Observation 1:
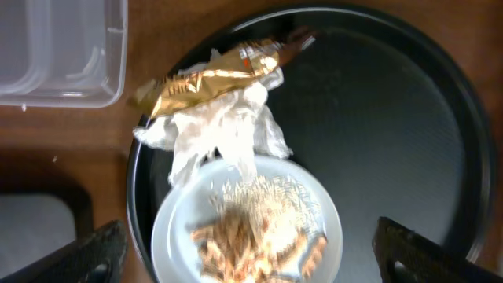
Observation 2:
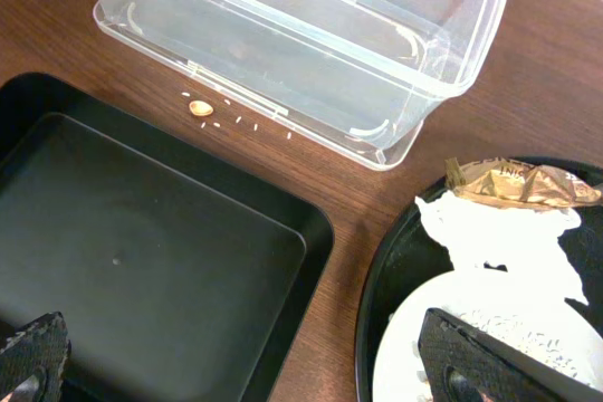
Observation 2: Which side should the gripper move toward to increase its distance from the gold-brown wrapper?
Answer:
left
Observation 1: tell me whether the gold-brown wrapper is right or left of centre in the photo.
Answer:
left
